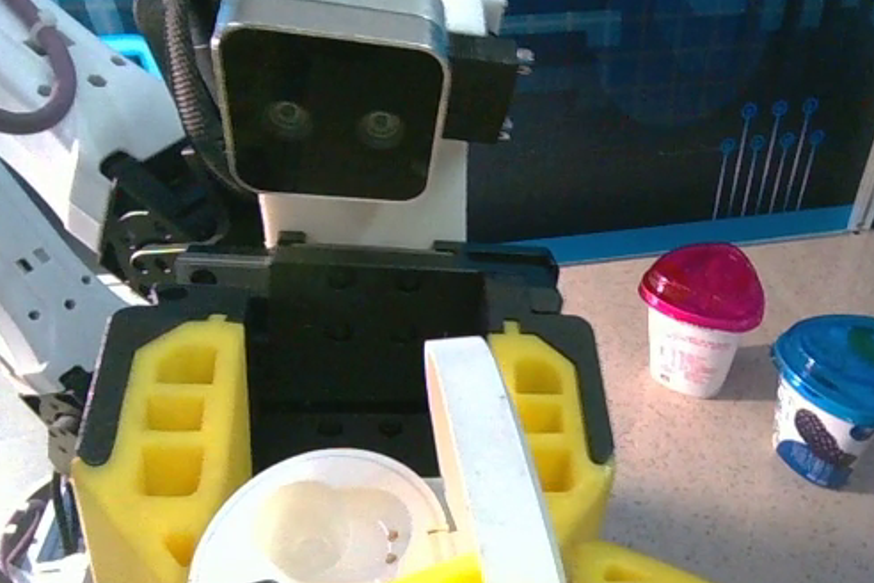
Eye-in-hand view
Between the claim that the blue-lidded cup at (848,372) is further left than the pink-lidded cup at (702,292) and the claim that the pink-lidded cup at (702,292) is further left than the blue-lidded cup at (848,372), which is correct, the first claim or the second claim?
the second claim
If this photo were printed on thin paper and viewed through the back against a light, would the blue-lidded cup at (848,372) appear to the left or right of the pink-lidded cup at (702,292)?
left
